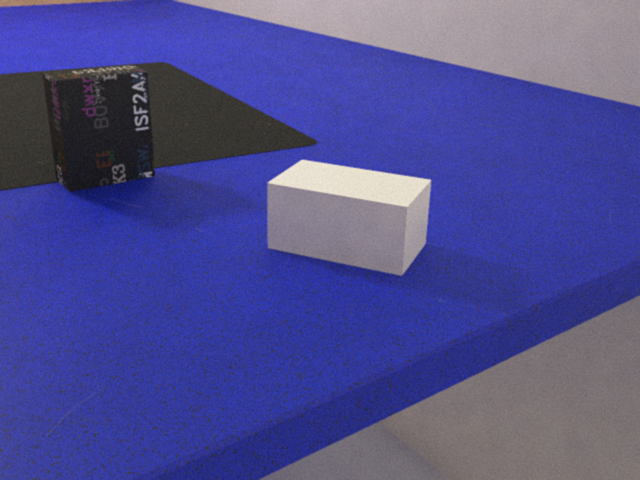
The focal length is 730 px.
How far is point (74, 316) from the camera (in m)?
0.379
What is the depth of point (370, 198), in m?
0.424
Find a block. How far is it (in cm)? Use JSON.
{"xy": [348, 215], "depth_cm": 43.0}
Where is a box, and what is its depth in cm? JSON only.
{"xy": [100, 125], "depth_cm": 53.6}
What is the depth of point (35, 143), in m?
0.649
